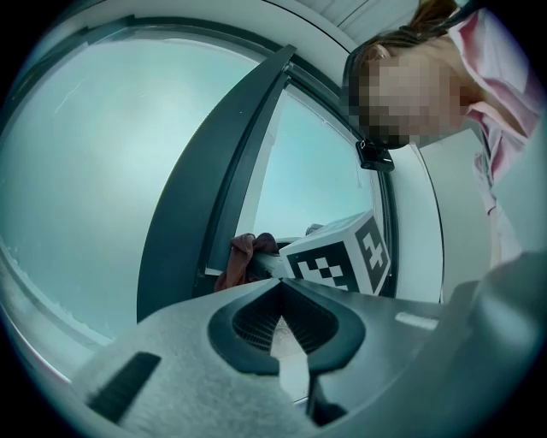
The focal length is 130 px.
- Which of pixel column 345, row 306 and pixel column 374, row 218 is at the greater distance from the camera?
- Pixel column 374, row 218.
- Pixel column 356, row 247 or pixel column 277, row 209: which one is farther away from the camera?
- Pixel column 277, row 209.
- Quick one: depth of pixel column 201, row 310? A rough figure will do.
- 6 centimeters.
- Pixel column 344, row 115 is less than 36 centimeters from camera, true?
- No.
- How far would I have to move to get from pixel column 345, row 306 to pixel column 240, row 278 in a straight line? A rough figure will do.
- 13 centimeters.
- Find the distance between pixel column 240, row 278 and the camera. A rough figure will do.
- 16 centimeters.
